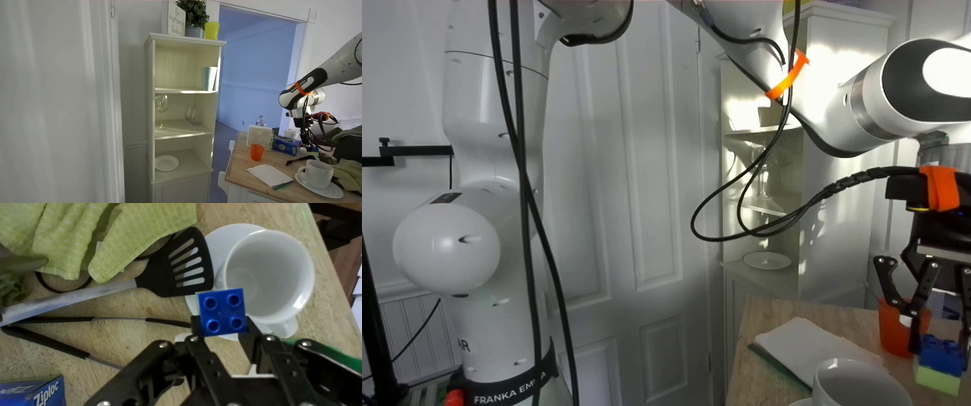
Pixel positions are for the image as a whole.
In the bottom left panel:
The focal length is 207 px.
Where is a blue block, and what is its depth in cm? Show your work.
Pixel: (222, 312)
Endpoints: (199, 315), (245, 310)
Size in pixels = sqrt((245 - 199)^2 + (315 - 310)^2) = 46 px
Physical size: about 3.3 cm
Depth = focal length * physical size / size in pixels = 207 * 3.3 / 46 = 14.8 cm
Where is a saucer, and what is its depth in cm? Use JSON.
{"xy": [220, 241], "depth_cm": 30.7}
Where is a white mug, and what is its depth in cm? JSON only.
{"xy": [271, 265], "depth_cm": 26.0}
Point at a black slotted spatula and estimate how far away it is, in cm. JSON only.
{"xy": [161, 274], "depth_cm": 30.5}
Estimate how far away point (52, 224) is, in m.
0.274
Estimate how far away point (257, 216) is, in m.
0.321
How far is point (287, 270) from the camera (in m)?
0.239
